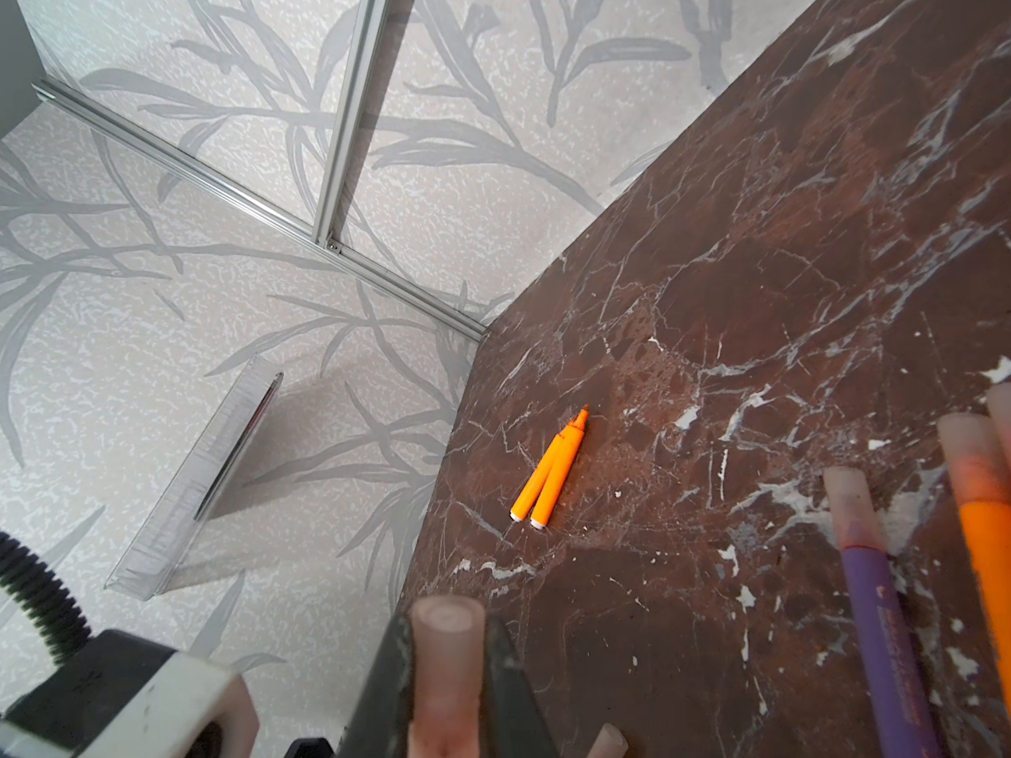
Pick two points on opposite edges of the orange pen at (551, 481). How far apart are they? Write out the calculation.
Physical span ≈ 11.6 cm
Opposite edges: (533, 526), (581, 410)
Span in pixels = √((581 - 533)² + (526 - 410)²) = 126 px
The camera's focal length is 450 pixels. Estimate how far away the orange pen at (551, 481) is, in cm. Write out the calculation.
Distance from the camera = focal length · physical span / span in pixels = 450 · 11.6 / 126 = 41.4 cm
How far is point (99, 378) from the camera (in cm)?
73.0
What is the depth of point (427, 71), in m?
0.607
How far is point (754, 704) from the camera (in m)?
0.213
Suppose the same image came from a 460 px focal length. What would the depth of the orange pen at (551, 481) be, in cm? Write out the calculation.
Distance from the camera = focal length · physical span / span in pixels = 460 · 11.6 / 126 = 42.3 cm
